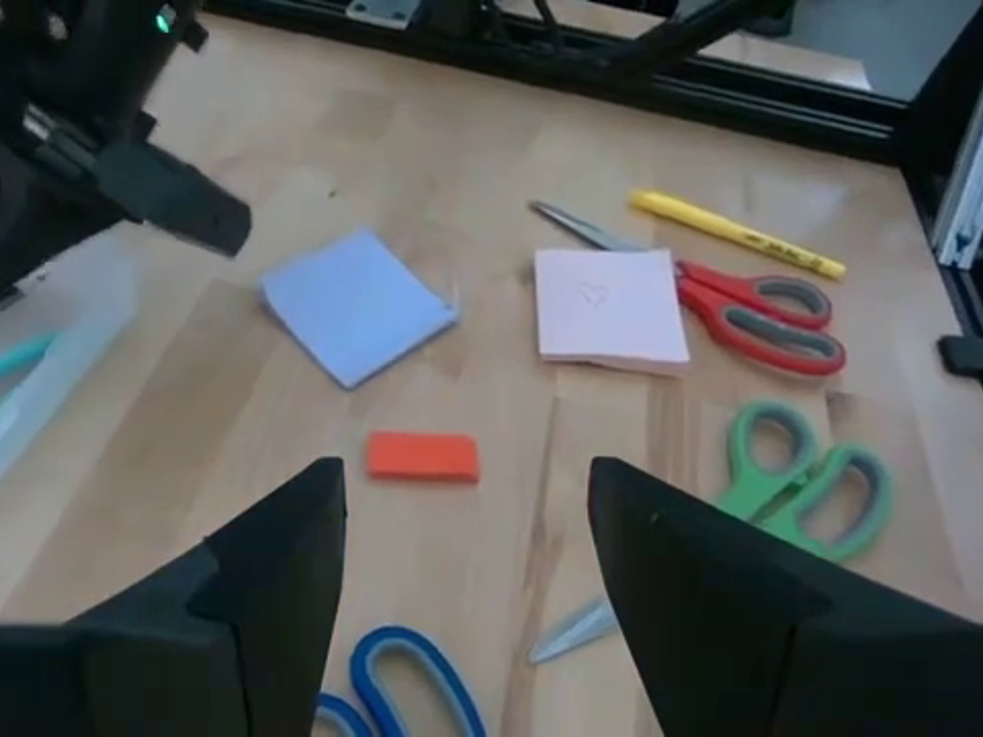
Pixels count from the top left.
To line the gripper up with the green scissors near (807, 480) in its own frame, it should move 6.8 inches right and 3.7 inches down.
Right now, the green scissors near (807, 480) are 10.3 inches from the gripper tips.
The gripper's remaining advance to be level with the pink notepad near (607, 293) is 10.1 inches.
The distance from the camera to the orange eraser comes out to 11.5 inches.
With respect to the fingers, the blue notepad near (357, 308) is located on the left.
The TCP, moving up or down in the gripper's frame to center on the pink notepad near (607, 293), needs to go 1.0 inches down.
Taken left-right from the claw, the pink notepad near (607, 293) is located 3.8 inches right.
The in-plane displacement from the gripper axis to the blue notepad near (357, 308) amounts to 1.5 inches left and 1.2 inches down.
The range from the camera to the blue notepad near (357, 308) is 13.6 inches.
